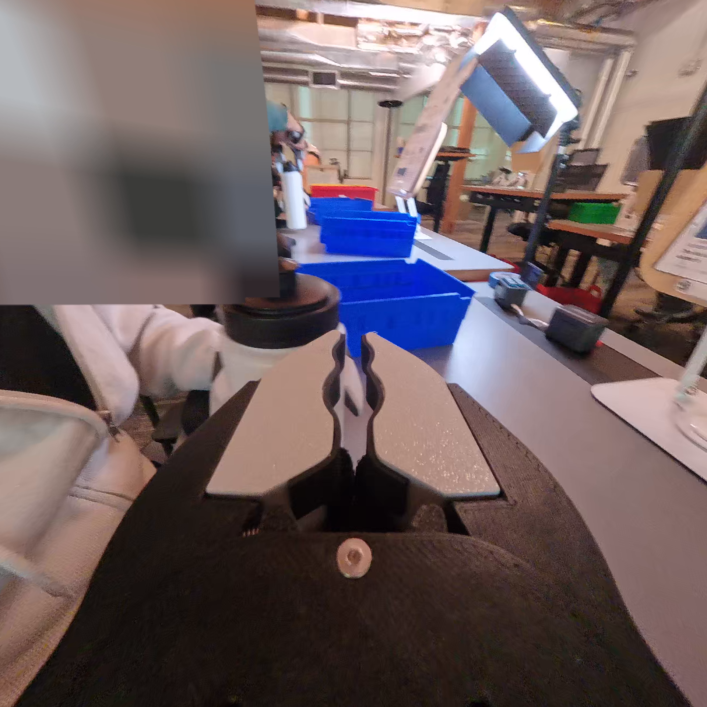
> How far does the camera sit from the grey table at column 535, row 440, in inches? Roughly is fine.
14 inches.
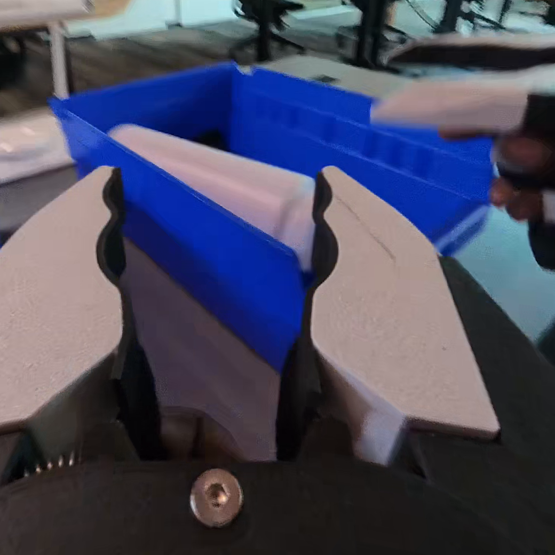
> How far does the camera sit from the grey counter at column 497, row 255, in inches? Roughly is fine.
15 inches.
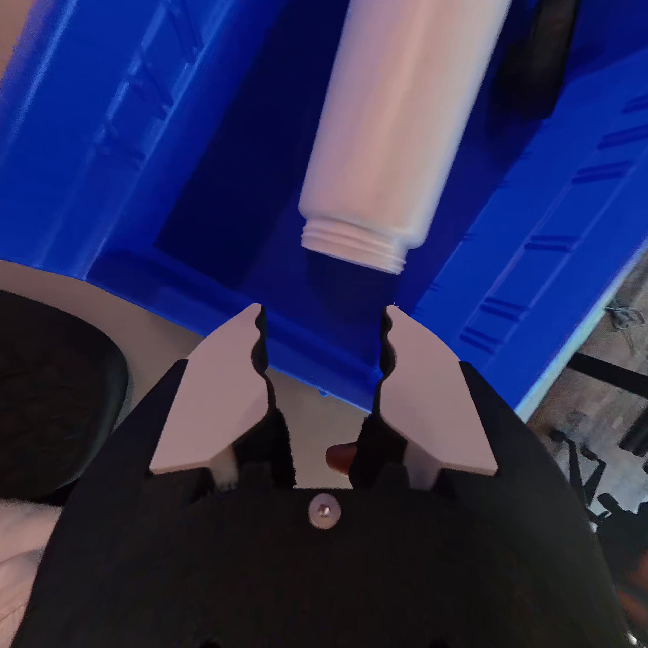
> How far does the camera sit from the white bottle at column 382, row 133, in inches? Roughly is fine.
4 inches.
